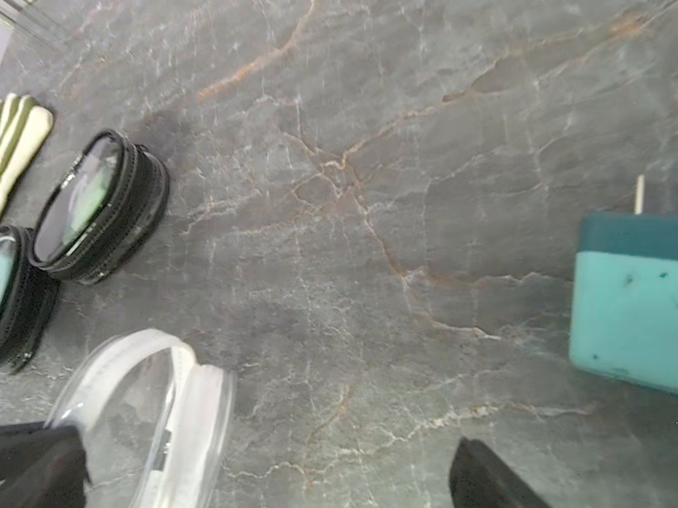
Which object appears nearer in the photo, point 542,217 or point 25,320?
point 542,217

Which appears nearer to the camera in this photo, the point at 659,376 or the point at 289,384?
the point at 659,376

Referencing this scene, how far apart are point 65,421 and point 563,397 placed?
0.552 ft

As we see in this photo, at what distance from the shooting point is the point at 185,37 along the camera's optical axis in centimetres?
31.8

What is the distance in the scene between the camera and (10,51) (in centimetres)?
48.1

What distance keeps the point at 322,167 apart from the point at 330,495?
141mm

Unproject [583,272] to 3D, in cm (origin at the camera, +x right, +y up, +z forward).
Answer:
(7.2, -0.4, 14.9)

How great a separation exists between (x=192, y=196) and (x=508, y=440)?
204mm

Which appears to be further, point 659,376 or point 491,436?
point 491,436

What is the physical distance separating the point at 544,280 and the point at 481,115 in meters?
0.071

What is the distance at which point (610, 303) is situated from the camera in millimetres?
144

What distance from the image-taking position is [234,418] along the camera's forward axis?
0.215 metres

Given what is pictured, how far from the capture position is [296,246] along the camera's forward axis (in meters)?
0.226

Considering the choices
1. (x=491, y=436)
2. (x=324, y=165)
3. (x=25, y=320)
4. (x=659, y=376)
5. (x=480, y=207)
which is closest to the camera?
(x=659, y=376)

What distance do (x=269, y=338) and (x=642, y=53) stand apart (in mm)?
188

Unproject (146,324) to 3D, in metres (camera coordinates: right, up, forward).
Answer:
(-0.118, -0.040, 0.256)

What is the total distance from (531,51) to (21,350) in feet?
1.162

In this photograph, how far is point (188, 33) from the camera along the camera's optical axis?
0.317 m

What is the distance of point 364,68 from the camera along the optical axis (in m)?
0.236

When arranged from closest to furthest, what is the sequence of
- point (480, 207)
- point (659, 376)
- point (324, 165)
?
point (659, 376)
point (480, 207)
point (324, 165)

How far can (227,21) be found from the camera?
29.9 cm

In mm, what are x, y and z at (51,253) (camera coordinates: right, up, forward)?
(-186, 0, 257)

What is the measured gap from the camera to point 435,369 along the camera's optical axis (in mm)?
184
